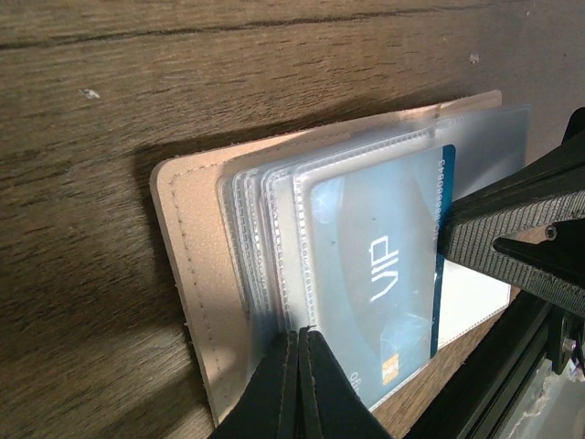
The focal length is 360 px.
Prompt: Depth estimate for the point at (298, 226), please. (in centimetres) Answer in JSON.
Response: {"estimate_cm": 8.7}

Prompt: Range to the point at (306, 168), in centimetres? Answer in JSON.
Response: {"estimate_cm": 8.5}

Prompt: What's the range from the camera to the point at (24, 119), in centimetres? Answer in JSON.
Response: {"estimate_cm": 6.0}

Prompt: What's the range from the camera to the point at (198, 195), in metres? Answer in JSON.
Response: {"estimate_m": 0.077}

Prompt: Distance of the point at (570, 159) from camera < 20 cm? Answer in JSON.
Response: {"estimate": true}

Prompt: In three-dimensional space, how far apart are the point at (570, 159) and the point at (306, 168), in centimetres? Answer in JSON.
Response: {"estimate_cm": 9.4}

